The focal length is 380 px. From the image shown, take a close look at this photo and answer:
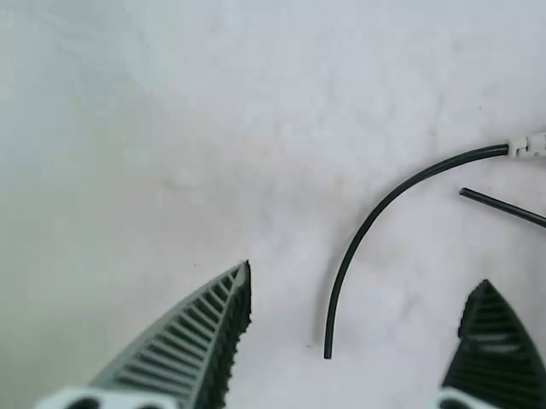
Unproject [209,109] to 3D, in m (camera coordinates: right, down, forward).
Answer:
(-0.028, -0.042, 0.168)

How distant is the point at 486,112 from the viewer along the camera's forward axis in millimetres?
162

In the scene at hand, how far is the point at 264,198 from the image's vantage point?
16.5 cm

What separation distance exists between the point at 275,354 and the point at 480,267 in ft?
0.304

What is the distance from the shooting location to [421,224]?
162 mm

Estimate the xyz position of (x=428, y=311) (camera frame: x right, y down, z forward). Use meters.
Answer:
(0.064, 0.044, 0.160)

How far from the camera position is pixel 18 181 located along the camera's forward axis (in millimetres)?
171

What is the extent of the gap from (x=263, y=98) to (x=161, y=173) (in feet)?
0.180

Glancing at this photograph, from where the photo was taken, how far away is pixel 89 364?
166 mm

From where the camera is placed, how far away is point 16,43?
0.174 metres

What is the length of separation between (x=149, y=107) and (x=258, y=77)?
0.162 ft

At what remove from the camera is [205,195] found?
16.7 centimetres

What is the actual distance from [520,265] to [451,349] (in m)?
0.045

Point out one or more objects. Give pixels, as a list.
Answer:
- black cord (375, 213)

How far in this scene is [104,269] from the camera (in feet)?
0.550
